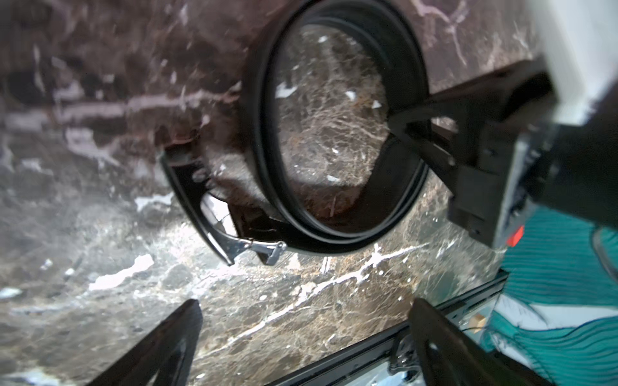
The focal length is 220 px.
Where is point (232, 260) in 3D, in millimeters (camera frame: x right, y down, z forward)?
(-36, 34, 111)

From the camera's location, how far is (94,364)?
132mm

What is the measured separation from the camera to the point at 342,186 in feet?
0.61

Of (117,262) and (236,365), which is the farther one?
(236,365)

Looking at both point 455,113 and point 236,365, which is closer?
point 455,113

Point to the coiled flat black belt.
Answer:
(262, 133)

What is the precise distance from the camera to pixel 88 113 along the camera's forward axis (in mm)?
100

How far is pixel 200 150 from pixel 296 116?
0.210ft

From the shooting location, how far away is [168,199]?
12.5 cm

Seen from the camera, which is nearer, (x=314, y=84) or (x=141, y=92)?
(x=141, y=92)

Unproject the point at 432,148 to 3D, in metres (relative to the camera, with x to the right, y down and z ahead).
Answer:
(0.092, -0.026, 0.155)

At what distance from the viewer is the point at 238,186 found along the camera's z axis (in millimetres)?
143

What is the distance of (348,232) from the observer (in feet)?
0.51

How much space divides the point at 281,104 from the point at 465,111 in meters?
0.10

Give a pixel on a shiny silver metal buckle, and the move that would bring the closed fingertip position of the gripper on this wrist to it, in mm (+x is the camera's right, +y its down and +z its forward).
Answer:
[247,247], offset (-29, -22, 16)

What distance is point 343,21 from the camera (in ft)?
0.45

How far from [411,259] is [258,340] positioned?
20.2 centimetres

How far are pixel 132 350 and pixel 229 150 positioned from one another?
0.10 metres

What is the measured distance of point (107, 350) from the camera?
133 millimetres
